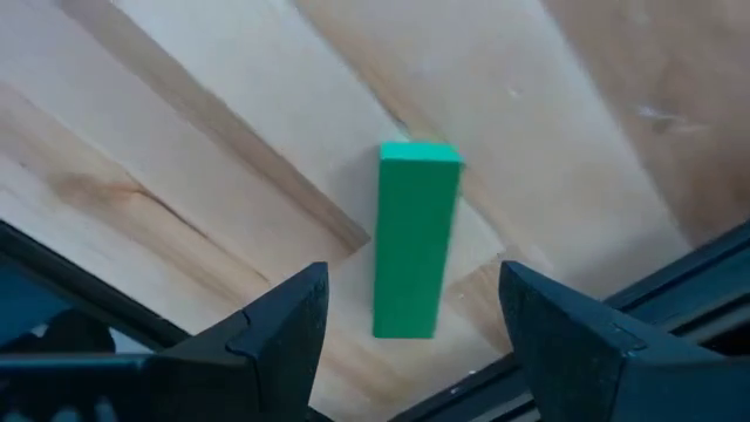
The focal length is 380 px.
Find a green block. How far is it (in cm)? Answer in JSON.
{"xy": [420, 165], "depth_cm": 11.9}
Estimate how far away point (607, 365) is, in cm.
6.3
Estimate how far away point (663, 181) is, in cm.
13.6
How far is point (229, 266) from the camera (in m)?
0.153
